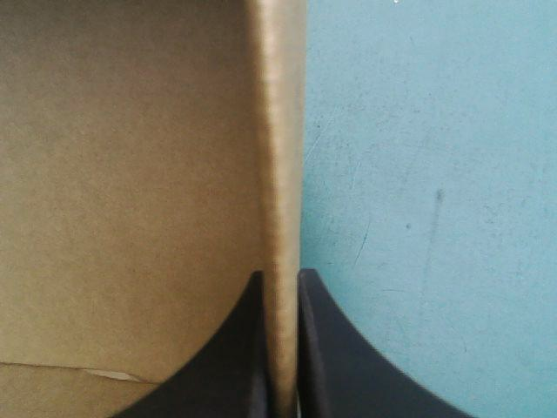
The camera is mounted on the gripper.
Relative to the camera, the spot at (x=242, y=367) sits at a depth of 7.4 cm.
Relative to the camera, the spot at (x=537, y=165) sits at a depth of 36.7 cm.
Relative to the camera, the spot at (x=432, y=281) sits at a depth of 35.6 cm.
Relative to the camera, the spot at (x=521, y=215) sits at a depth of 36.0 cm.
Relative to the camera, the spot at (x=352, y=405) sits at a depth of 6.2 cm.
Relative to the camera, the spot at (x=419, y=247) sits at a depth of 36.1 cm.
